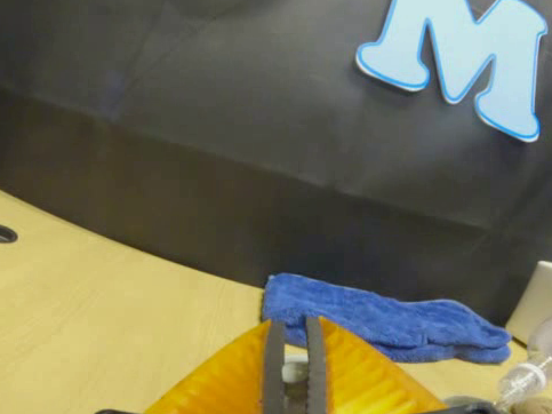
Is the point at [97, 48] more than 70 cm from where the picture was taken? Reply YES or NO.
NO
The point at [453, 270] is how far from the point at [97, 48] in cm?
68.1 cm
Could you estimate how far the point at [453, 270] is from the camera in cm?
55.7 cm
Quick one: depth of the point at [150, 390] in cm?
22.1 cm
